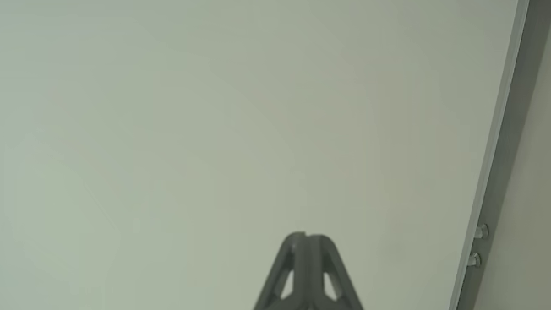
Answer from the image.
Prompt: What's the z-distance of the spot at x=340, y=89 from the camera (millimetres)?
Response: 760

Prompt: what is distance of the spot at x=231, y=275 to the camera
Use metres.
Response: 0.92

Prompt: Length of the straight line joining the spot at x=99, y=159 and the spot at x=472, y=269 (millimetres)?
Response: 918

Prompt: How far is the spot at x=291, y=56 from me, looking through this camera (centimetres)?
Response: 73

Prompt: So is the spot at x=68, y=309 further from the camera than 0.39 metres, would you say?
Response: Yes.

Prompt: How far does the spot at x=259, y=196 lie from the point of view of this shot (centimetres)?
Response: 84

